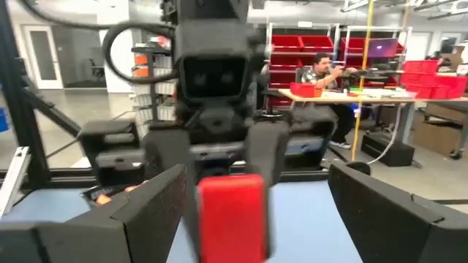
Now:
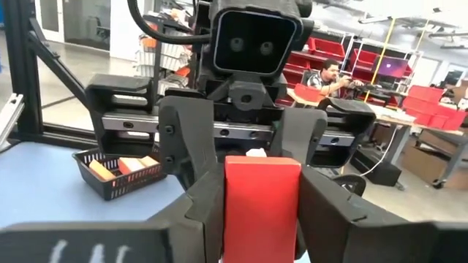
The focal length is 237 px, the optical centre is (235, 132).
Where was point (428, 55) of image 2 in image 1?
[417, 29]
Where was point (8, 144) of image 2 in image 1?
[21, 195]
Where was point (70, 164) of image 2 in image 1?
[80, 203]
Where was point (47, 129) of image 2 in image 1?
[55, 174]
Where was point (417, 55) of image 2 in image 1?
[407, 31]
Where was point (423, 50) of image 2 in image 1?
[411, 25]
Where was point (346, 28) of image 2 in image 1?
[331, 19]
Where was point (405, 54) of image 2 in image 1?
[393, 32]
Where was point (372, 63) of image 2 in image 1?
[362, 48]
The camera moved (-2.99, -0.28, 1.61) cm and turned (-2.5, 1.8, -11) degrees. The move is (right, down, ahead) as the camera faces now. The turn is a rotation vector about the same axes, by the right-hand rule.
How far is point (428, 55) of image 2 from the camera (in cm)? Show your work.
Same point in image 1: (417, 29)
Lens distortion: small
With the camera's turn undone = (417, 29) rotated by (2.5, -1.8, 11) degrees = (425, 55)
Parallax in x = 425 - 428 = -3 px, too small to triangulate
Depth by eye ≈ 425.1 cm
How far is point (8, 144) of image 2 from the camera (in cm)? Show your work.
Same point in image 1: (21, 195)
Lens distortion: small
With the camera's turn undone = (21, 195) rotated by (2.5, -1.8, 11) degrees = (1, 142)
Parallax in x = 1 - 8 = -7 px, too small to triangulate
Depth by eye ≈ 47.9 cm
